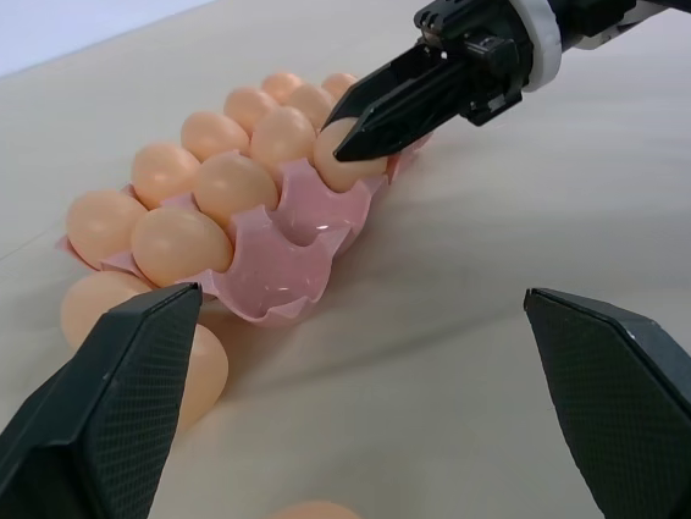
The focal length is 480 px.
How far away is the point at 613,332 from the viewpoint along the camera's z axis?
0.074 meters

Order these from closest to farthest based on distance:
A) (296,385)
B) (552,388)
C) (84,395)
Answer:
(84,395) → (552,388) → (296,385)

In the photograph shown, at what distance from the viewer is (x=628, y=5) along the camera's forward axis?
210 millimetres

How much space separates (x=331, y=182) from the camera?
0.790 feet

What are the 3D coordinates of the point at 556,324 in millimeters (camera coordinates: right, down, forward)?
(40, 12, 92)

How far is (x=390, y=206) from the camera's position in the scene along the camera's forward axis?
0.286 meters

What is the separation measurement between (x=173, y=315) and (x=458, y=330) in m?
0.150

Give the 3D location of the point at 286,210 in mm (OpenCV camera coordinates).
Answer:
(-28, -23, 227)

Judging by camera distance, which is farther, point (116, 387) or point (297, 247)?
point (297, 247)

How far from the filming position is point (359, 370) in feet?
0.658

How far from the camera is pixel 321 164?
0.239 metres

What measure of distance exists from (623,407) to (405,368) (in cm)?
13.1

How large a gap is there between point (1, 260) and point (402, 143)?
24.6 cm

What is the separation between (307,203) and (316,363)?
0.251ft

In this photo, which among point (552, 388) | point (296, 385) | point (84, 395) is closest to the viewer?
point (84, 395)

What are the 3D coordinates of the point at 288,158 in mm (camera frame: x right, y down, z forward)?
(-28, -51, 241)

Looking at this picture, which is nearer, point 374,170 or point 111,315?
point 111,315

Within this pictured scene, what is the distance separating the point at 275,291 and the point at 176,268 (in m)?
0.043

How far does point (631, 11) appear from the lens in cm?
21.5

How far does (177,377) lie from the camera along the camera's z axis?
8.6 centimetres

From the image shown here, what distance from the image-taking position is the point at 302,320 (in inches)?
8.79

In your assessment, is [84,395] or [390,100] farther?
[390,100]

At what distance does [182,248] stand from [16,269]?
14.8 centimetres
